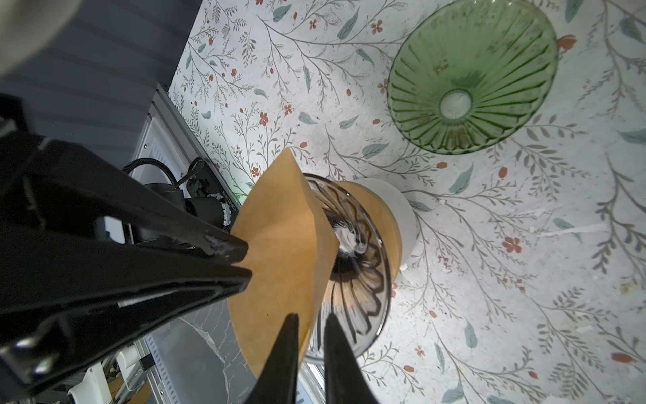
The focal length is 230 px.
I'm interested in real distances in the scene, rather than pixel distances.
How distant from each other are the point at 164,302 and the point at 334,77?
0.275 m

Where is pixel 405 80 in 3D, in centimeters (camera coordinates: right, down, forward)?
(7.7, -8.9, 18.6)

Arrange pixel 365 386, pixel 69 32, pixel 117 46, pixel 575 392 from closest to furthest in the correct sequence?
pixel 365 386 < pixel 575 392 < pixel 69 32 < pixel 117 46

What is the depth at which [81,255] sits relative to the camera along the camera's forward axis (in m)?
0.064

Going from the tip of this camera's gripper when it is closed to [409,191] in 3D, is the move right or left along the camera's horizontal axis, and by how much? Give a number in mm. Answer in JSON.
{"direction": "right", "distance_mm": 108}

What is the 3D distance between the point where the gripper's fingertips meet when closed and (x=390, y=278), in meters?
0.048

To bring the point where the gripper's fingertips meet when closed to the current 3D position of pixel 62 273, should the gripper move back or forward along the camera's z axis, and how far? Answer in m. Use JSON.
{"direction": "back", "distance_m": 0.035}

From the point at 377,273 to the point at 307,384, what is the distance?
1.009ft

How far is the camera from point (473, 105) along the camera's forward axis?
0.203 meters

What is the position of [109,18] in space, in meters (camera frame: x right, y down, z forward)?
(-0.335, -0.277, 0.374)

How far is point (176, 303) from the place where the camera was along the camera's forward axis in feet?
0.322

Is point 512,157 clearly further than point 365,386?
Yes

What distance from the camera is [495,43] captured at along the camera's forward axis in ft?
0.523

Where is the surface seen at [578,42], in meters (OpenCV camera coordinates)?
(0.210, -0.114, 0.179)

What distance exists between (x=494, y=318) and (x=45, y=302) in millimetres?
302

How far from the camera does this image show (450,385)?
24.0cm

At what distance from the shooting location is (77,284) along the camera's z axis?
2.38 inches

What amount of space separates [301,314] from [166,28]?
0.546 metres

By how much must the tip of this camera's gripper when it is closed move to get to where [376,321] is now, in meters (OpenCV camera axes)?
(0.036, 0.011, 0.026)

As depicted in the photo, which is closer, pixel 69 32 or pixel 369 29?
pixel 369 29

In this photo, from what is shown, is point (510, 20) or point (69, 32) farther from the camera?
point (69, 32)

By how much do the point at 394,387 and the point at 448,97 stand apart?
31.1 centimetres

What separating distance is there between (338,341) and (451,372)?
0.816ft

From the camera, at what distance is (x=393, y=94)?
18.0cm

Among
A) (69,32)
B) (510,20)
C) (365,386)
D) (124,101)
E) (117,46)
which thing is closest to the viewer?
(365,386)

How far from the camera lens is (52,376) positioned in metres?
0.076

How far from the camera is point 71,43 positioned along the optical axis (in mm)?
368
